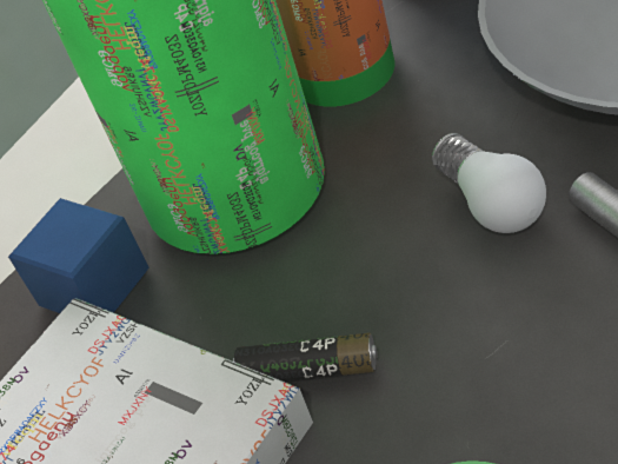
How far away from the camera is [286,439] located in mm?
396

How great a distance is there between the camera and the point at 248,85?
419 millimetres

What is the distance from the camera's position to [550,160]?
1.545ft

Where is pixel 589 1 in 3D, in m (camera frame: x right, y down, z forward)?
(0.130, -0.107, 0.528)

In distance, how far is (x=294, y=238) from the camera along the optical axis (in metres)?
0.473

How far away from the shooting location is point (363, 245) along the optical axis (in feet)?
1.517

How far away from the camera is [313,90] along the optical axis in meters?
0.521

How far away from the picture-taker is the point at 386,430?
40.0 centimetres

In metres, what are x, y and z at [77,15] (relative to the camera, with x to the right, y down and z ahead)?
(-0.077, -0.072, 0.391)

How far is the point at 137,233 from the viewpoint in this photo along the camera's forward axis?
496 mm

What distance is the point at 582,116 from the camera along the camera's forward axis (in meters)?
0.485
